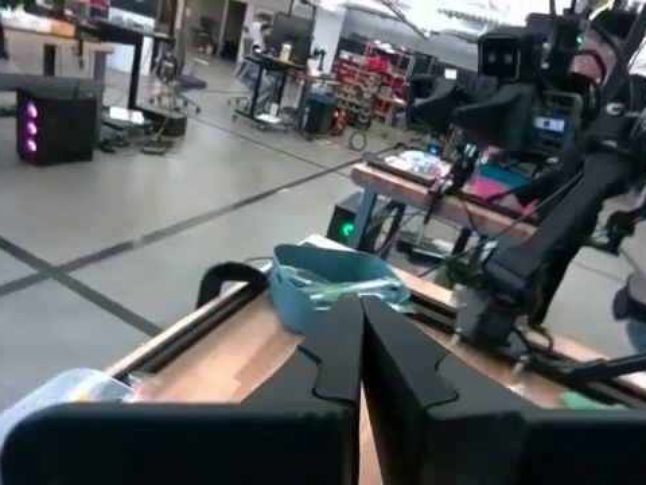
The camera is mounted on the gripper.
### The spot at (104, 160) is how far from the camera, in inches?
About 138.7 in from the camera.

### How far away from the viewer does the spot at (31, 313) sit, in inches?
Around 68.7 in.

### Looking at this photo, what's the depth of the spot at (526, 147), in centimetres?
That's 43.5 cm.

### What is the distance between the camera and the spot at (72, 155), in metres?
Estimated at 3.263 m.

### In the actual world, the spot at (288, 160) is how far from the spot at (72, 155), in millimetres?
Best guess: 2395 mm.

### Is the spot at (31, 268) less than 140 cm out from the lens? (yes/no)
No.

